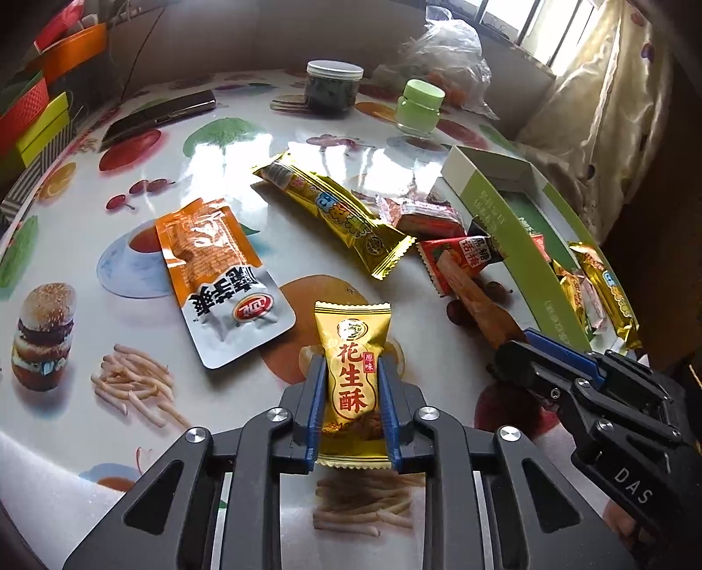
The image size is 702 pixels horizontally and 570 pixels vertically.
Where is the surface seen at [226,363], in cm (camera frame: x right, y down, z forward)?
(-6.0, 3.4, 11.9)

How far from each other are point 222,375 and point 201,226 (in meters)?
0.09

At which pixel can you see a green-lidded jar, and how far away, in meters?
[419, 108], 0.254 meters

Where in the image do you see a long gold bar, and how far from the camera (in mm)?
(338, 215), 159 mm

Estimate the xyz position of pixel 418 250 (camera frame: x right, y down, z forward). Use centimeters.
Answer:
(4.7, -3.0, 17.9)

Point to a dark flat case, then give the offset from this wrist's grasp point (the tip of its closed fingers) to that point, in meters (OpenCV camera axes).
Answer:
(162, 116), offset (-0.229, -0.254, 0.087)

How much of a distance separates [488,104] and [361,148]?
0.56 metres

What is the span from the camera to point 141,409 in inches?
3.87

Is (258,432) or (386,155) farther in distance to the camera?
(386,155)

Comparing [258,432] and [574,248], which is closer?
[258,432]

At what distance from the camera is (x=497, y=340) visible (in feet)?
0.45

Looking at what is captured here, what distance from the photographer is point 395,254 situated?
15.8 centimetres

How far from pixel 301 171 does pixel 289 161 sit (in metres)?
0.02

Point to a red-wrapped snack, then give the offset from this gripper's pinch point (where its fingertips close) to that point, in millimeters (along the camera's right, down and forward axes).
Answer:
[425,215], offset (53, -89, 45)

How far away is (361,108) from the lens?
0.30m

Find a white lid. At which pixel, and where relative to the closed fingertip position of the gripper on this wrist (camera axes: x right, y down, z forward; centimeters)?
(335, 69), offset (-1.6, -29.5, 10.1)

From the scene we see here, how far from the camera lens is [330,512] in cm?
9.5

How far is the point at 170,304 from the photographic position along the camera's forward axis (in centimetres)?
12.9

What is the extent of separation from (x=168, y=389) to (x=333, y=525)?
0.10 meters

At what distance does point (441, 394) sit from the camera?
135mm

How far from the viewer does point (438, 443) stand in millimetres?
64

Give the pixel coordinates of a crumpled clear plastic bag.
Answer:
[443,53]

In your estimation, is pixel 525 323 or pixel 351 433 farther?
pixel 525 323
